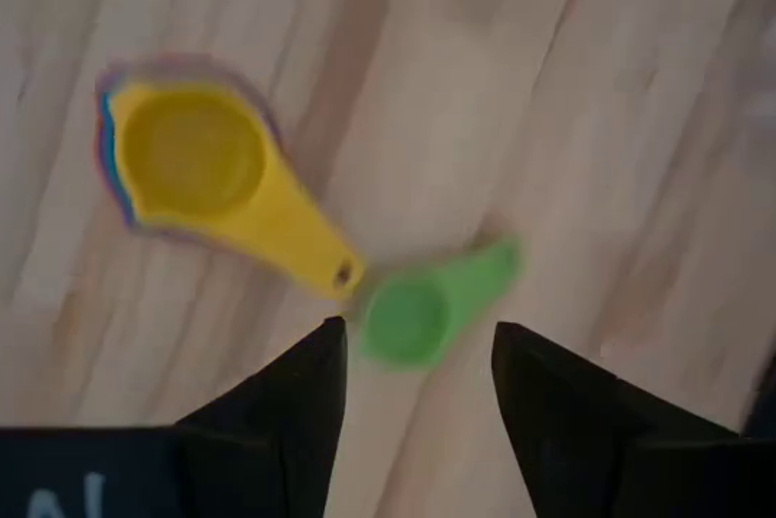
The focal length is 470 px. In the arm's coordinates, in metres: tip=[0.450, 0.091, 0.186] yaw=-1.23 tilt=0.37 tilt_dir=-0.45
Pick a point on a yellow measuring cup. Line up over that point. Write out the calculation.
Yellow measuring cup: at (204, 173)
Where the gripper would land: (337, 277)
Offset right in the picture ≈ -0.062 m
Offset up in the picture ≈ 0.052 m
Picture right, in the arm's axes = (cos(yaw), sin(yaw)) = (cos(-1.23), sin(-1.23)) = (0.334, -0.942)
Picture up, in the arm's axes = (-sin(yaw), cos(yaw)) = (0.942, 0.334)
Move = offset right × picture right + offset up × picture up = -0.062 × (0.334, -0.942) + 0.052 × (0.942, 0.334) = (0.028, 0.076) m
Goal = tip + move = (0.450, 0.091) + (0.028, 0.076) = (0.478, 0.167) m
Length of the move = √(0.028² + 0.076²) = 0.081 m
Lined up before the move (within 0.02 m)? 0.081 ≥ 0.02, so no
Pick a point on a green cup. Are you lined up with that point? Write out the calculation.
Green cup: at (428, 300)
Where the gripper would land: (337, 277)
Offset right in the picture ≈ 0.066 m
Offset up in the picture ≈ -0.022 m
Picture right, in the arm's axes = (cos(yaw), sin(yaw)) = (cos(-1.23), sin(-1.23)) = (0.334, -0.942)
Picture up, in the arm's axes = (-sin(yaw), cos(yaw)) = (0.942, 0.334)
Move = offset right × picture right + offset up × picture up = 0.066 × (0.334, -0.942) + (-0.022) × (0.942, 0.334) = (0.001, -0.070) m
Goal = tip + move = (0.450, 0.091) + (0.001, -0.070) = (0.451, 0.021) m
Length of the move = √(0.001² + (-0.070)²) = 0.070 m
Lined up (within 0.02 m)? 0.070 ≥ 0.02, so no
